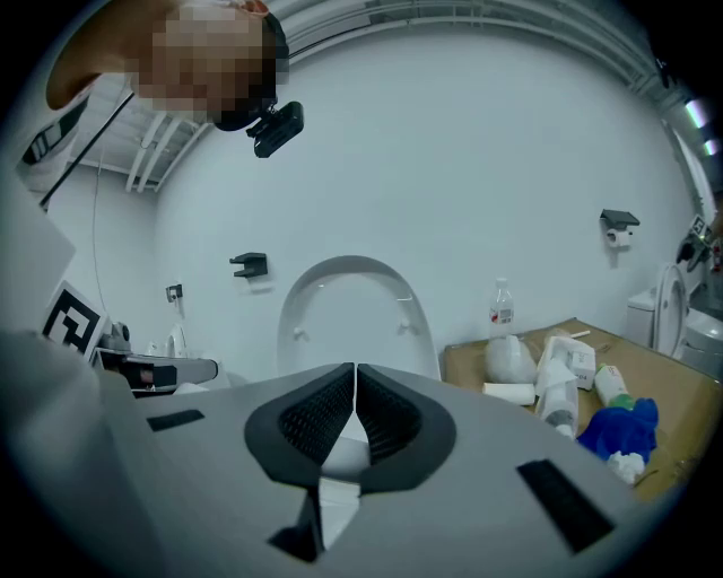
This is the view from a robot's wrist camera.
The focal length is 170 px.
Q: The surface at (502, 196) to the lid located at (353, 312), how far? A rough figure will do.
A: approximately 644 millimeters
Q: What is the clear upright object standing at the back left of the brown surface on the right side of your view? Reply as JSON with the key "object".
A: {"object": "plastic bottle"}
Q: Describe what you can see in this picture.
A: A fisheye view past a black gripper shows a white-walled room with a raised white toilet lid, a brown surface holding a bottle and other items on the right, and a person with a blurred face wearing a head-mounted device at the upper left.
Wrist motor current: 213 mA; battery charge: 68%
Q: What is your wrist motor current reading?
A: My wrist motor current reads 213 mA.
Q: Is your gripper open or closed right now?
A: Your question is about my gripper, and its two black jaws look closed, with their tips together.
